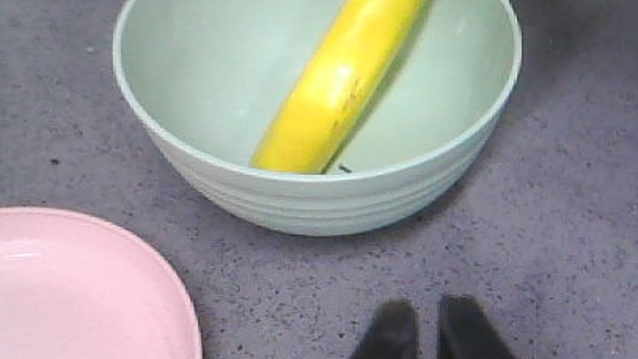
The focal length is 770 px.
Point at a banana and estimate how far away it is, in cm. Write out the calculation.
Location: (341, 76)
Opposite edges: (330, 26), (390, 63)
Span in the image = sqrt((390 - 330)^2 + (63 - 26)^2) = 70 px
True span ≈ 3.7 cm
Distance from the camera = focal length * true span / span in the image = 770 * 3.7 / 70 = 40.7 cm
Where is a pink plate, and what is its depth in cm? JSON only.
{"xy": [63, 340], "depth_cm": 35.9}
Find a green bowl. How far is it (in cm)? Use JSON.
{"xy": [216, 37], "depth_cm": 44.5}
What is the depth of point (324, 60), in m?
0.406
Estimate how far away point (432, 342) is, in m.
0.111
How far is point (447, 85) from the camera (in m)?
0.439
